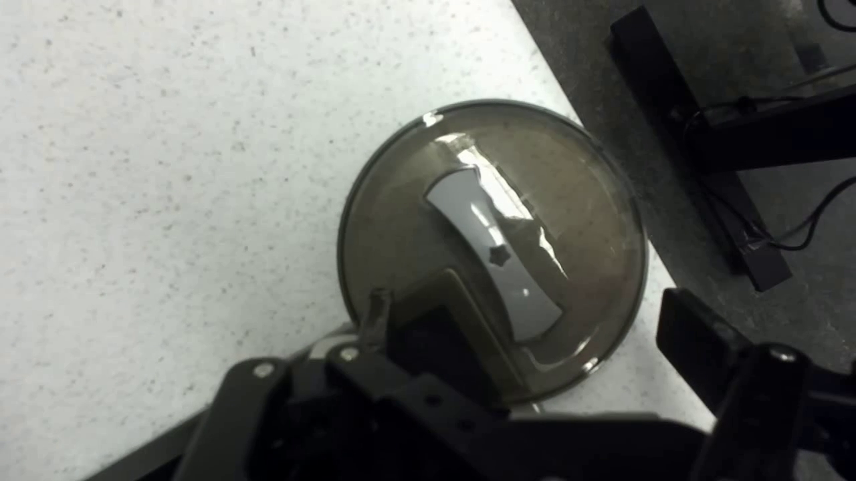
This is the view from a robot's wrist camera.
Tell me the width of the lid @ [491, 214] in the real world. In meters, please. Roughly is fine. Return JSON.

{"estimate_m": 0.11}

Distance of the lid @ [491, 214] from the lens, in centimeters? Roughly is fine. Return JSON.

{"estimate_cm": 17}

